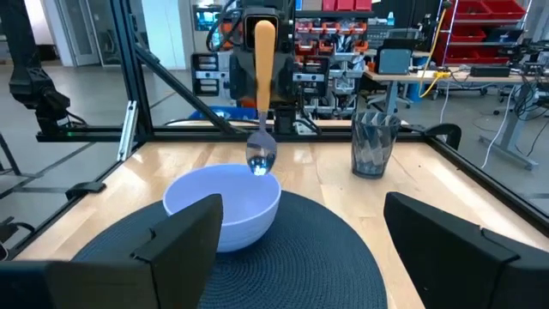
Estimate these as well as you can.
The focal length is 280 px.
> Determine the displacement, expressed in the gripper frame, that brings the fingertips to the yellow handle located at [266, 33]. Roughly is fine.
left: 0.02 metres; up: 0.07 metres; forward: 0.19 metres
> tcp to the spoon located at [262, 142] along the approach axis, how far
Roughly is fine.
0.23 metres
> Please report the distance between the fingertips and the bowl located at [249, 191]. Roughly is fine.
0.32 metres
> to reach the spoon do the jaws go right?
no
